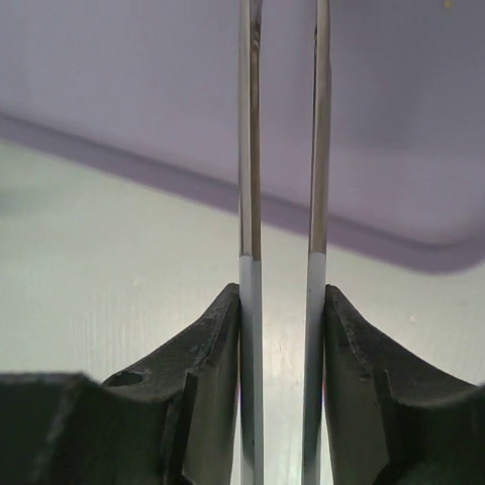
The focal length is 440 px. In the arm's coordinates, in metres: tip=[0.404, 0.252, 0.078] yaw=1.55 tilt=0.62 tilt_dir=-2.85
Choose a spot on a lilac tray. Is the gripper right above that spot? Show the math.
Lilac tray: pixel (96, 81)
Spot straight below the gripper: (313, 238)
Offset right in the picture ≈ -0.107 m
Offset up in the picture ≈ 0.072 m
Picture right, in the arm's axes = (cos(yaw), sin(yaw)) = (cos(1.55), sin(1.55)) = (0.021, 1.000)
Picture up, in the arm's axes = (-sin(yaw), cos(yaw)) = (-1.000, 0.021)
Move = offset right × picture right + offset up × picture up = -0.107 × (0.021, 1.000) + 0.072 × (-1.000, 0.021) = (-0.074, -0.105) m
Target = tip + move = (0.404, 0.252) + (-0.074, -0.105) = (0.330, 0.147) m
Length of the move = √((-0.074)² + (-0.105)²) = 0.128 m
Lined up (within 0.02 m)? 0.128 ≥ 0.02, so no
